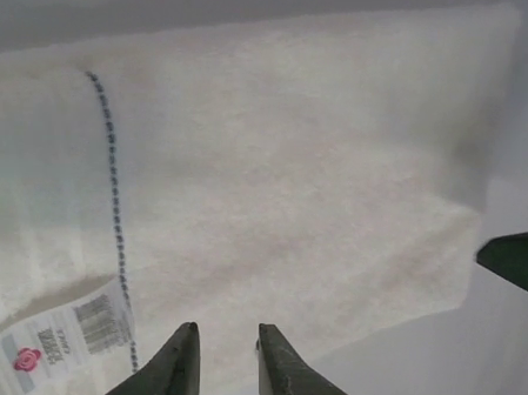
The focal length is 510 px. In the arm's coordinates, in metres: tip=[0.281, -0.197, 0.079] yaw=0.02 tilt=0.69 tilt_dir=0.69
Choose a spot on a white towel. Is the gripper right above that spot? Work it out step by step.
White towel: pixel (294, 124)
Going straight down, the gripper lands at: (136, 254)
Error right in the picture ≈ 0.076 m
Error up in the picture ≈ 0.042 m
Picture right, in the arm's axes = (cos(yaw), sin(yaw)) = (cos(0.02), sin(0.02)) = (1.000, 0.020)
Picture up, in the arm's axes = (-sin(yaw), cos(yaw)) = (-0.020, 1.000)
Move = error right · picture right + error up · picture up = 0.076 · (1.000, 0.020) + 0.042 · (-0.020, 1.000) = (0.075, 0.044) m
Target = tip + move = (0.281, -0.197) + (0.075, 0.044) = (0.356, -0.153) m
Distance to move = √(0.075² + 0.044²) = 0.087 m
Lined up (within 0.02 m)? 0.087 ≥ 0.02, so no
